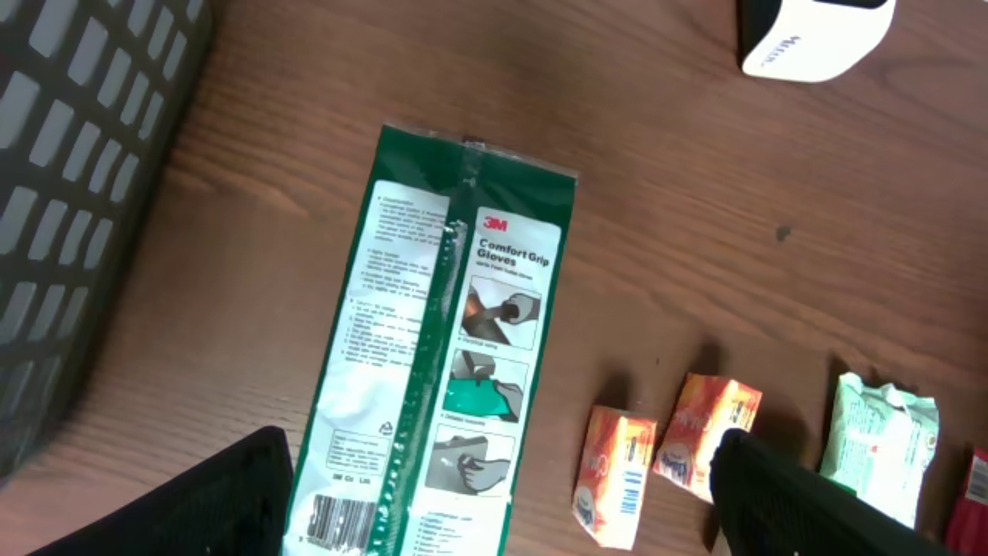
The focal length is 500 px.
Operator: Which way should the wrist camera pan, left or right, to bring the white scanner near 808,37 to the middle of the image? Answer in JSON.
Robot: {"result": "right"}
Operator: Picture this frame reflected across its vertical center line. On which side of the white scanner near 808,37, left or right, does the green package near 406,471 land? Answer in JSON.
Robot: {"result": "right"}
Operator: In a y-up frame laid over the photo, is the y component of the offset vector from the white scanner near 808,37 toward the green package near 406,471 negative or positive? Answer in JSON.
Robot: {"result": "negative"}
